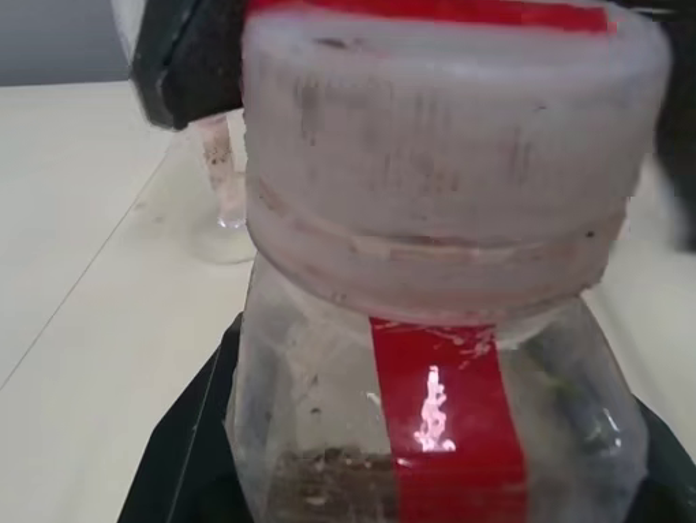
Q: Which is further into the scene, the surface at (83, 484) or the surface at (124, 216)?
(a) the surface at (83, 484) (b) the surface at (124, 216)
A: (b)
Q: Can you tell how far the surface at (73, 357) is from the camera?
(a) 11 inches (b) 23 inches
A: (a)
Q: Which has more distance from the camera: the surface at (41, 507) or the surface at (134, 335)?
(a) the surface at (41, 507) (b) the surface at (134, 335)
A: (b)
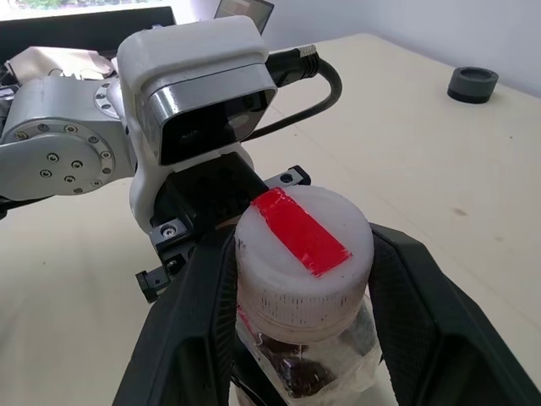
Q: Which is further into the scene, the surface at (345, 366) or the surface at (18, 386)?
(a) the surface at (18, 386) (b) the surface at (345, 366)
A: (a)
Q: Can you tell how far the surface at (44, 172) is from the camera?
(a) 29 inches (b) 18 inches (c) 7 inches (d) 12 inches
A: (c)
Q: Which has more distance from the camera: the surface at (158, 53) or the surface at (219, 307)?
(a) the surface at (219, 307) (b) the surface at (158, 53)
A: (b)
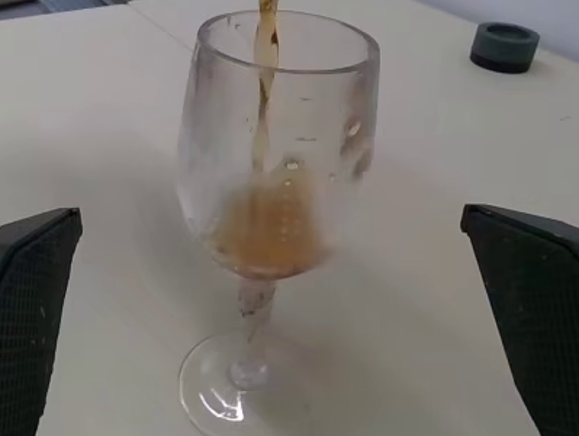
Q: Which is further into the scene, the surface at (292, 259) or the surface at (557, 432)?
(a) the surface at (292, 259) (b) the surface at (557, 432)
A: (a)
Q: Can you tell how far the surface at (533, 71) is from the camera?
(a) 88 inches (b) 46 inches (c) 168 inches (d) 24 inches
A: (d)
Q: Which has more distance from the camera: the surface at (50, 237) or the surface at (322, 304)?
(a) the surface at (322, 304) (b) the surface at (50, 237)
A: (a)
